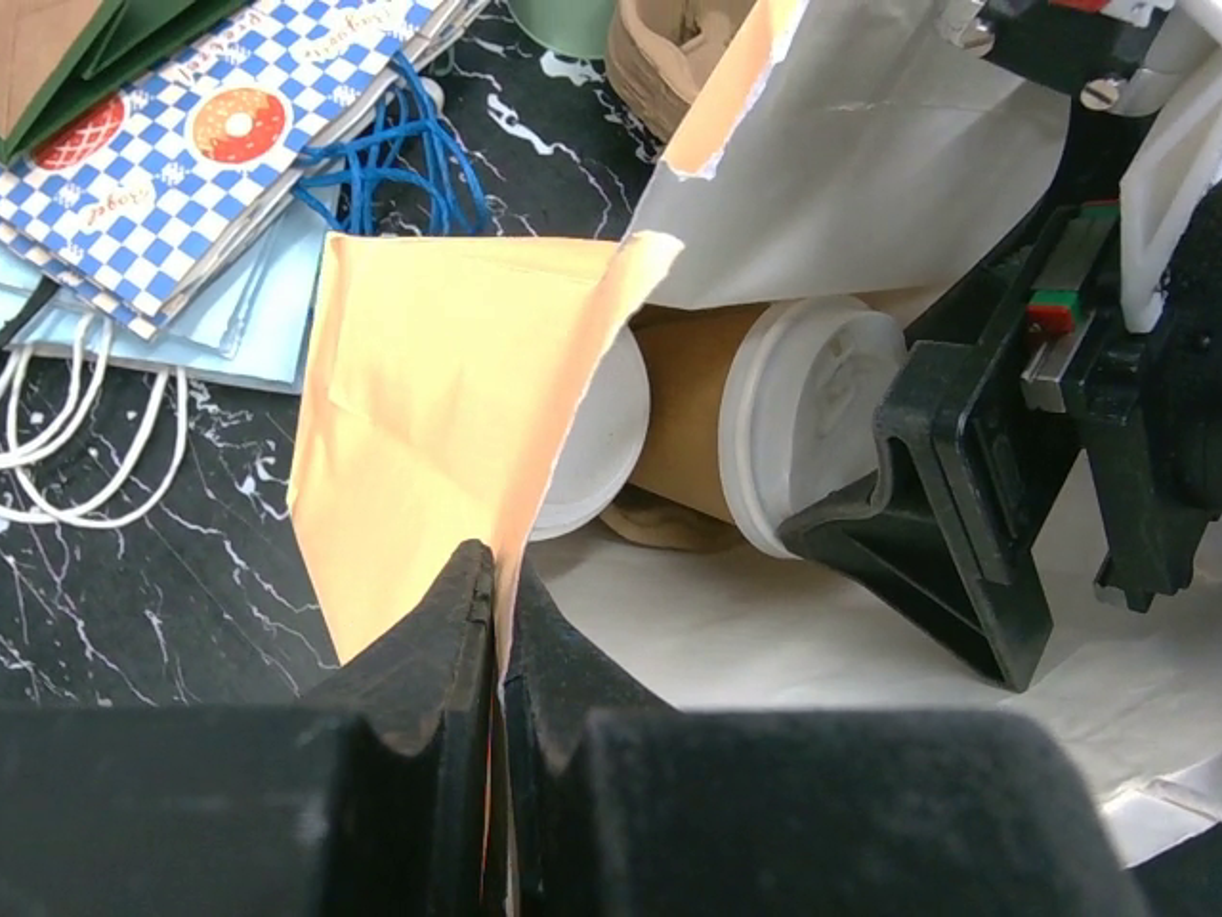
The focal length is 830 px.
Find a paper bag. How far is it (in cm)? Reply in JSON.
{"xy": [862, 157], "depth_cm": 20.6}
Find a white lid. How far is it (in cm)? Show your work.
Location: (816, 363)
Edge pixels: (767, 552), (834, 297)
Apparent size = sqrt((834 - 767)**2 + (552 - 297)**2) = 264 px
Physical size ~ 8.2 cm
Distance = focal length * physical size / apparent size = 830 * 8.2 / 264 = 25.8 cm
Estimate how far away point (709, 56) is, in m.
0.449
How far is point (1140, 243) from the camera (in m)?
0.136
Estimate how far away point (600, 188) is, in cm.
47.6
